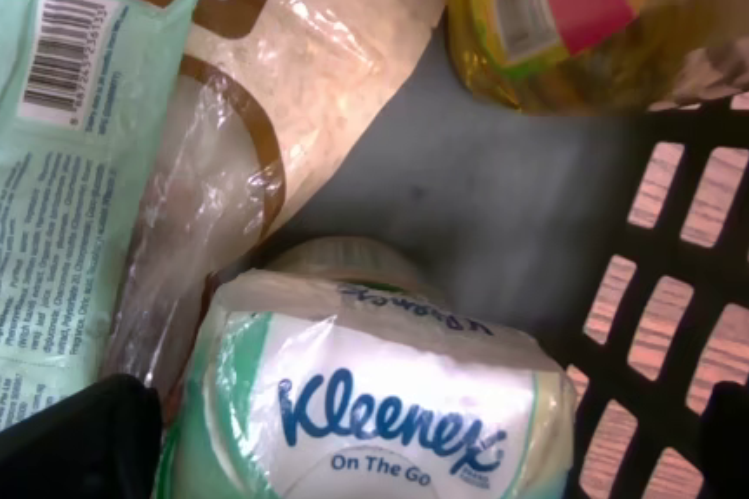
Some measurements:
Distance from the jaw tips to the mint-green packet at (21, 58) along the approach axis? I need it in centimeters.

Around 4.8 centimeters forward.

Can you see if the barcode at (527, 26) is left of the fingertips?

no

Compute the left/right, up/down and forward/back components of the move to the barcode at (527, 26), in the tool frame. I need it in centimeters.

It's 2.3 centimeters right, 5.5 centimeters up and 5.0 centimeters forward.

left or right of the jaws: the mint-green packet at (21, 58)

Left.

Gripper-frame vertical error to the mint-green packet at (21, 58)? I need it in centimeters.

Move 4.9 centimeters up.

